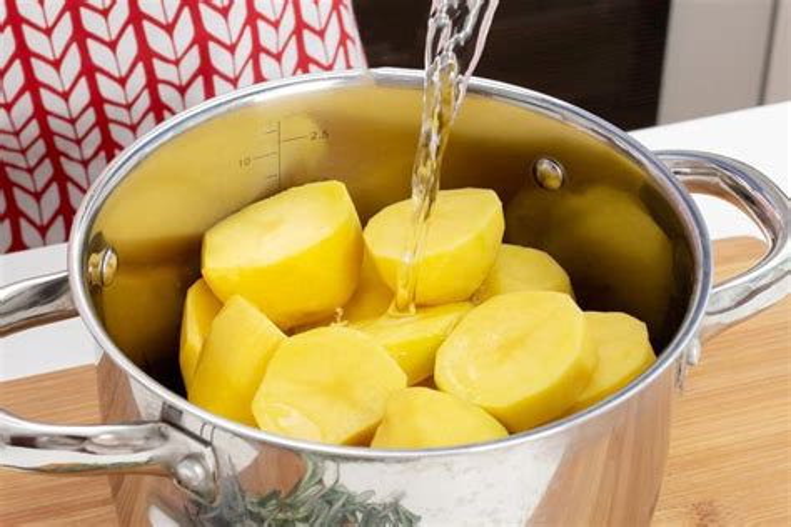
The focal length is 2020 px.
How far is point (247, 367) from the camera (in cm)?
73.3
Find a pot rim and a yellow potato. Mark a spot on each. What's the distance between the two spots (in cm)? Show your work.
Pot rim: at (394, 79), depth ≈ 79.9 cm
Yellow potato: at (289, 254), depth ≈ 77.5 cm
Offset across the image ≈ 8.0 cm
Depth offset = 79.9 − 77.5 = 2.4 cm
Straight-line distance = √(offset across the image² + depth offset²) = √(8.0² + 2.4²) = 8.4 cm
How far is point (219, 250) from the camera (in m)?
0.793
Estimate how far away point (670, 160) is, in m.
0.788
